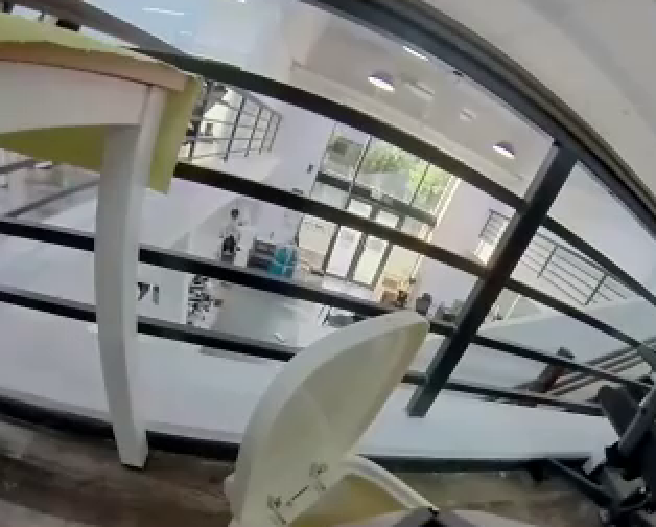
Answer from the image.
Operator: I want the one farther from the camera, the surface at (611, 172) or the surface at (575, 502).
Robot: The surface at (575, 502)
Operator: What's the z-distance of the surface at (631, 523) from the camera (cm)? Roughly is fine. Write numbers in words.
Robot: Forty-six centimetres
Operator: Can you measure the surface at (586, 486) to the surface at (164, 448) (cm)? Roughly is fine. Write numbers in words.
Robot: One hundred thirty-two centimetres
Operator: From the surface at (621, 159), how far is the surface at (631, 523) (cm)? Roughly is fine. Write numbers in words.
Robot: One hundred thirteen centimetres
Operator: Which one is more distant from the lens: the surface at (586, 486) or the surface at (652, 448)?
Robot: The surface at (586, 486)
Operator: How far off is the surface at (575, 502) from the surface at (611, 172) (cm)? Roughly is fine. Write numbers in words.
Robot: One hundred twelve centimetres
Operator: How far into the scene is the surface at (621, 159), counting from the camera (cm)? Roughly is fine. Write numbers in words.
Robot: Fifty-six centimetres
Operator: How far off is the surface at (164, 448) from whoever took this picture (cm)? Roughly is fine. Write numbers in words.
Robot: Sixty-seven centimetres
